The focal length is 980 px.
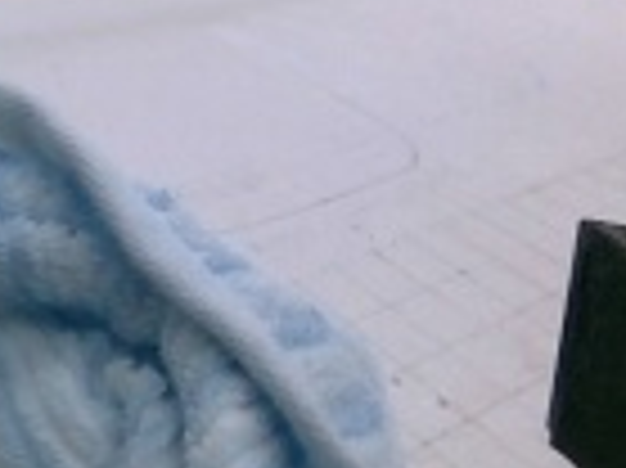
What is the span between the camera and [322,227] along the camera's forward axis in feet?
1.202

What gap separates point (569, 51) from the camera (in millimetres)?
578

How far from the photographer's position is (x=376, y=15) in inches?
22.48

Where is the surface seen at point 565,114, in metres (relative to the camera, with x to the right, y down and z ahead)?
(0.115, -0.057, 0.503)

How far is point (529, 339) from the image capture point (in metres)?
0.336

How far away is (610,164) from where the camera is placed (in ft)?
1.520

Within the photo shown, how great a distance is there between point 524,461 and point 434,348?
0.047 m

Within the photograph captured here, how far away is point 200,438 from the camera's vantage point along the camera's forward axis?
0.523ft

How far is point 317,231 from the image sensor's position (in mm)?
363

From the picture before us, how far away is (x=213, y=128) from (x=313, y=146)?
42 millimetres

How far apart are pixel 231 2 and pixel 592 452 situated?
1.554 feet

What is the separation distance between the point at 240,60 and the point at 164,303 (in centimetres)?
31.8

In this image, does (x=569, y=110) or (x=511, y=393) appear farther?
(x=569, y=110)

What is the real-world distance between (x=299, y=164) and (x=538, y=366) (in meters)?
0.127

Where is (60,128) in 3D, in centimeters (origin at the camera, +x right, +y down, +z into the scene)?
(-4.9, -2.1, 18.6)

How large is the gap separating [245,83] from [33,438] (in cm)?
30.6

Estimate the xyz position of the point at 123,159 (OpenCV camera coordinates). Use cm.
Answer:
(-7.4, -2.9, 37.6)

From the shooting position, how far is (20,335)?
185mm

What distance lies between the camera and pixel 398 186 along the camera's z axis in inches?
15.96

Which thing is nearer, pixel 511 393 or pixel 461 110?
pixel 511 393
